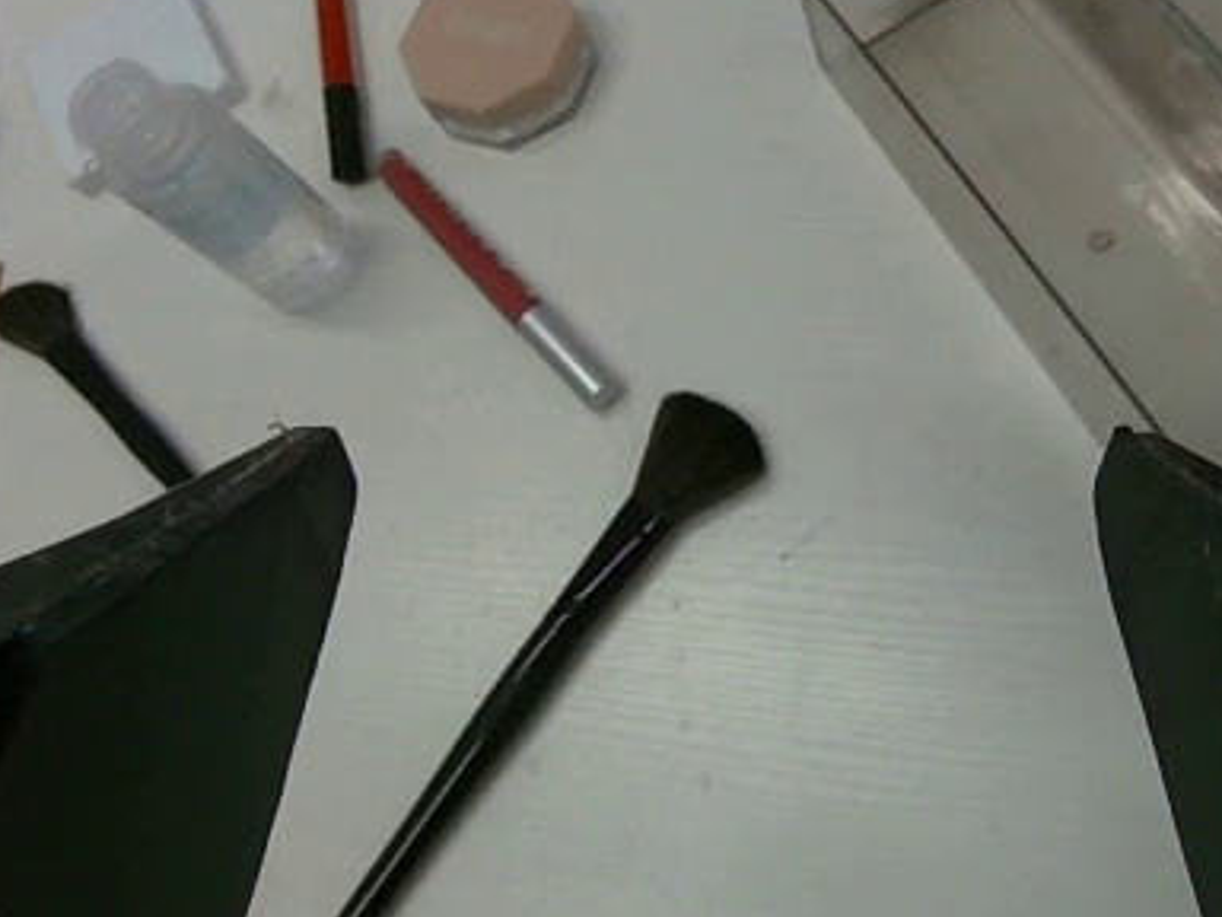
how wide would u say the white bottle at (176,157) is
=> Around 40 millimeters across.
